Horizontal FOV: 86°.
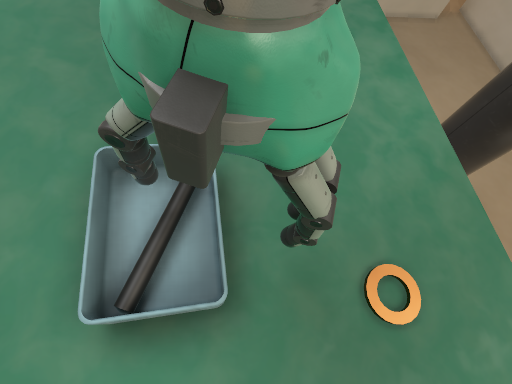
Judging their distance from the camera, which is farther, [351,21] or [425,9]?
[425,9]

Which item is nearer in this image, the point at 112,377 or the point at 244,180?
the point at 112,377

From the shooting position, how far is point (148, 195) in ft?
0.860

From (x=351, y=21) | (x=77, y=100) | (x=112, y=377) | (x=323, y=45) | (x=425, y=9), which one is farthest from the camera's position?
(x=425, y=9)

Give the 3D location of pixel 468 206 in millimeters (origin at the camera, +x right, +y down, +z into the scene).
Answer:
(236, 16, 308)

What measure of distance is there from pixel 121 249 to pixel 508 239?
4.935 ft

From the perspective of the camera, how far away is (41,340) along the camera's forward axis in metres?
0.207

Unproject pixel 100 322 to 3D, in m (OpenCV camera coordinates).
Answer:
(-0.103, 0.086, 0.183)

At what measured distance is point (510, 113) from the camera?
0.624 metres

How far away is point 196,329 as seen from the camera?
22.3 cm

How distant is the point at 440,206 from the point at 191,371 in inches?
11.56

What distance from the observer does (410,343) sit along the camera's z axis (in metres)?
0.240

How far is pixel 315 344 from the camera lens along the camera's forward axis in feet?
0.754

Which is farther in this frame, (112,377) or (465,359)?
(465,359)

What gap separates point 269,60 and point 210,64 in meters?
0.015

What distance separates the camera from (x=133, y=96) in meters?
0.097

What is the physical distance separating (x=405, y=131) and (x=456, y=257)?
0.511 ft

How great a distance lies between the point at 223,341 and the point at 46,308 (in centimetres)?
14.0

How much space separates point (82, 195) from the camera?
0.257 m

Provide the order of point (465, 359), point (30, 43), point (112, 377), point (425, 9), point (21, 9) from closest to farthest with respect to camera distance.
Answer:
point (112, 377) → point (465, 359) → point (30, 43) → point (21, 9) → point (425, 9)

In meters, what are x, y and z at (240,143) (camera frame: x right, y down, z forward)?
(-0.005, -0.016, 0.092)

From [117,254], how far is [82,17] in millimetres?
318

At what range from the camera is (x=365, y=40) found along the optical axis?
0.409 metres
